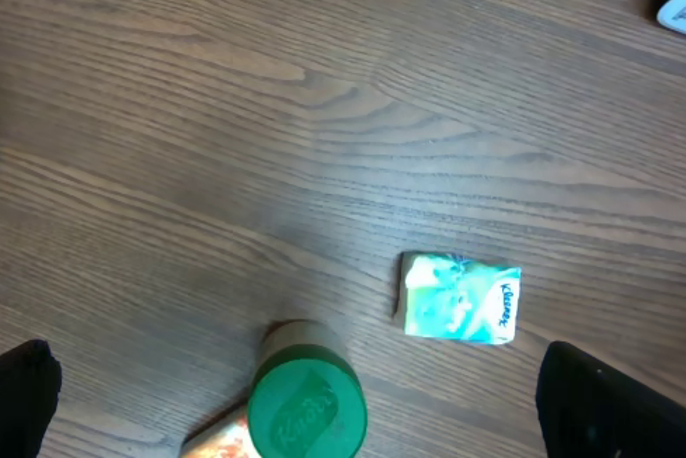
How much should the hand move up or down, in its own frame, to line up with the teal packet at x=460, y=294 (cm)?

down: 10.8

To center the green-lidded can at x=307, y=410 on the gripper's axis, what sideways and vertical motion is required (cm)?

right: 1.6, then down: 12.9

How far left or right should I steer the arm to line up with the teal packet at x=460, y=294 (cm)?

right: 11.8

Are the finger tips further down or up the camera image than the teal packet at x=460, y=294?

down

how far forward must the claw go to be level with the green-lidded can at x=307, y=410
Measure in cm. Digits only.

9.6

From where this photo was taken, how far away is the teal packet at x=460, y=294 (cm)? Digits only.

29.4

